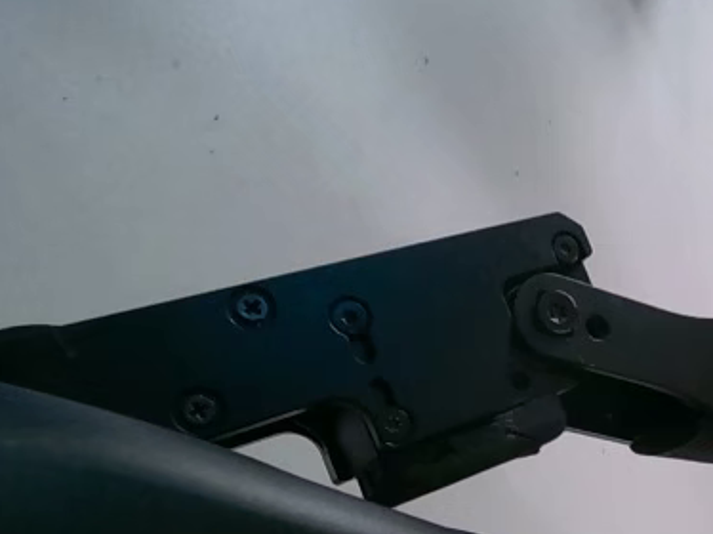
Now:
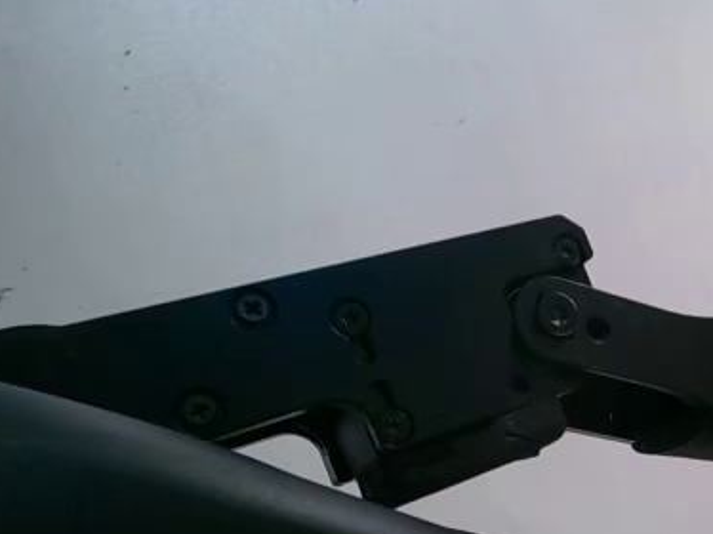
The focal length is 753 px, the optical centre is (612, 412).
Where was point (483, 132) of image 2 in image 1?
[537, 175]
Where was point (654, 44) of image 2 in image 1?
[706, 88]
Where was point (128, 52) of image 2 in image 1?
[220, 103]
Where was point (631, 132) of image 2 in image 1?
[678, 174]
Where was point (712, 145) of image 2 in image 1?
out of view
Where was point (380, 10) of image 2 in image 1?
[449, 59]
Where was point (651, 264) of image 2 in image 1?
[687, 302]
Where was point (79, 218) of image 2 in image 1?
[164, 258]
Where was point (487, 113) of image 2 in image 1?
[542, 156]
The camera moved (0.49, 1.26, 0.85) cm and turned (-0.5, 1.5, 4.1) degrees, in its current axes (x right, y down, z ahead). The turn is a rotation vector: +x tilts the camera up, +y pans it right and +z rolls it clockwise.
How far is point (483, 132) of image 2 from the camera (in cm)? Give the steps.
Same point in image 1: (537, 175)
Lens distortion: small
Corrected for the turn = (537, 175) rotated by (0.5, -1.5, -4.1) degrees = (500, 174)
Shift in y = 174 - 132 = 42 px
Pixels from centre = 174 - 412 = -238 px
Depth = (focal length * move down - pixels from centre * move ahead) / shift = (753 * 1.26 - (-238) * 0.85) / 42 = (948.78 - (-202.3)) / 42 = 1151.08 / 42 = 27.4 cm
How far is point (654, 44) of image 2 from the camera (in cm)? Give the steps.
Same point in image 1: (706, 88)
Lens distortion: small
Corrected for the turn = (706, 88) rotated by (0.5, -1.5, -4.1) degrees = (663, 76)
Shift in y = 76 - 44 = 32 px
Pixels from centre = 76 - 412 = -336 px
Depth = (focal length * move down - pixels from centre * move ahead) / shift = (753 * 1.26 - (-336) * 0.85) / 32 = (948.78 - (-285.6)) / 32 = 1234.38 / 32 = 38.6 cm
